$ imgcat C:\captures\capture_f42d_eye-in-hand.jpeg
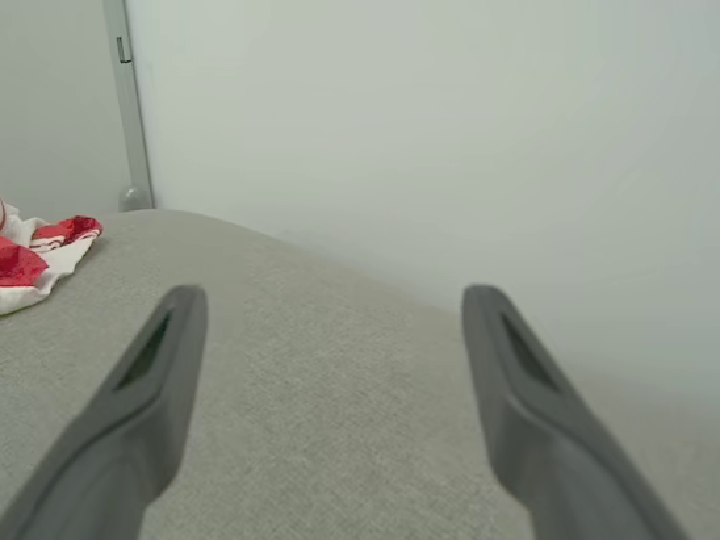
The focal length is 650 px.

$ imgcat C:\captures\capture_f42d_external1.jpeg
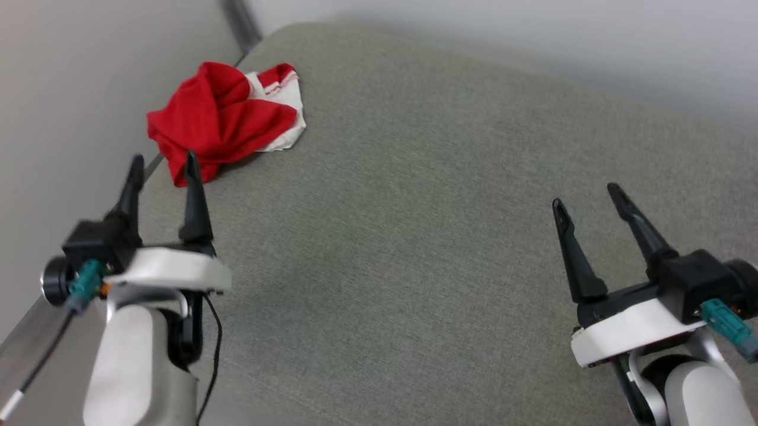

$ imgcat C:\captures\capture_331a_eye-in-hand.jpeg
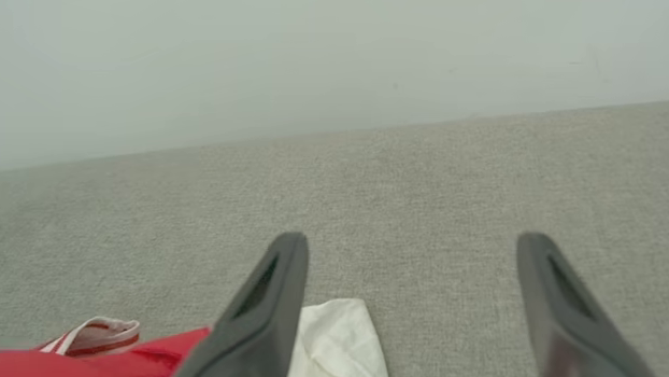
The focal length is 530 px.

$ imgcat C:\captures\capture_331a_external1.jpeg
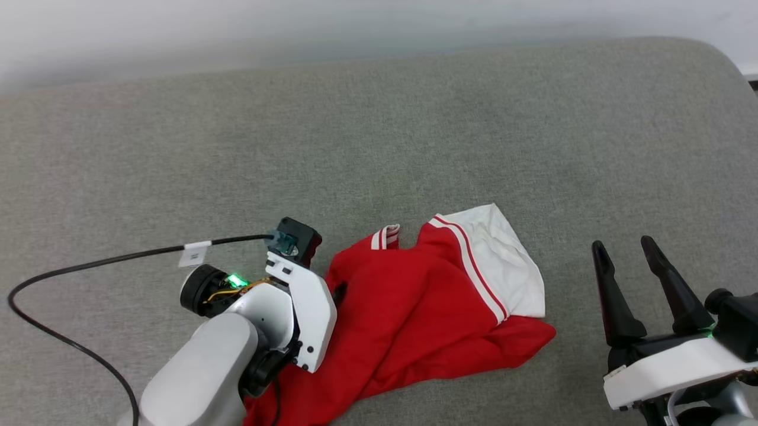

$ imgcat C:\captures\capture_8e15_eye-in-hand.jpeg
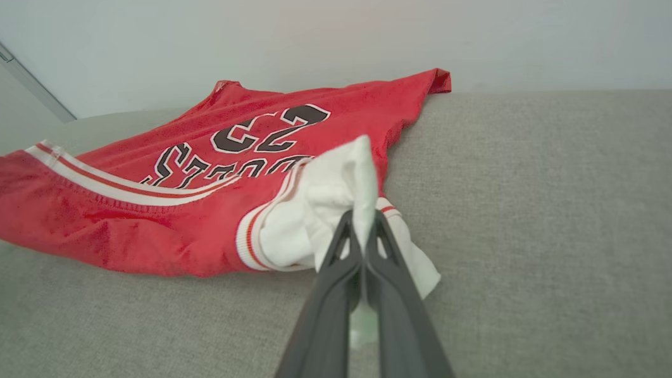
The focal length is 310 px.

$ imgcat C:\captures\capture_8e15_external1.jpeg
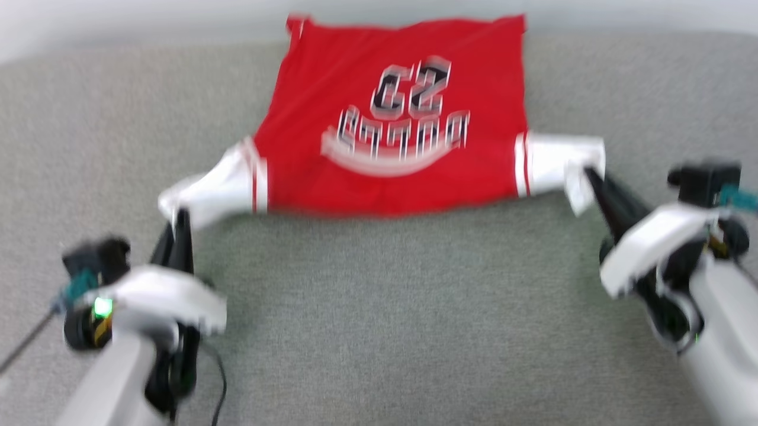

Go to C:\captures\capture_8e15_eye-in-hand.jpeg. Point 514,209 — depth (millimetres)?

Roughly 186 mm

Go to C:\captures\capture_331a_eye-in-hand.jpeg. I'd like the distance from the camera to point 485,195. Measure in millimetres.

Roughly 347 mm

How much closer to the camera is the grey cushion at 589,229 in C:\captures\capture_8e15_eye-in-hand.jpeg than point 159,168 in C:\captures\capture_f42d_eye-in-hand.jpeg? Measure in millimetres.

805 mm

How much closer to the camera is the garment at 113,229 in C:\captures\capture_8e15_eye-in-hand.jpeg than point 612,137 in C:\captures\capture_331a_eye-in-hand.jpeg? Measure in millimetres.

141 mm

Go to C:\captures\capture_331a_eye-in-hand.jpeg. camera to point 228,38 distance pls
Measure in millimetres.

Roughly 643 mm

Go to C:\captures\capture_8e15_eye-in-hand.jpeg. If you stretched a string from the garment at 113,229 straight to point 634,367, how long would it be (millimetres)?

Roughly 326 mm

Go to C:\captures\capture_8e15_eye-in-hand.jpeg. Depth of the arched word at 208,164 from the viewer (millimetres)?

Roughly 306 mm

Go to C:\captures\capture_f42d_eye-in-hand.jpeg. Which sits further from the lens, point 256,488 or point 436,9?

Point 436,9

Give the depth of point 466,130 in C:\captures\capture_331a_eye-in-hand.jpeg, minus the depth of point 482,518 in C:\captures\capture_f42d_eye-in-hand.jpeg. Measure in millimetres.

148 mm

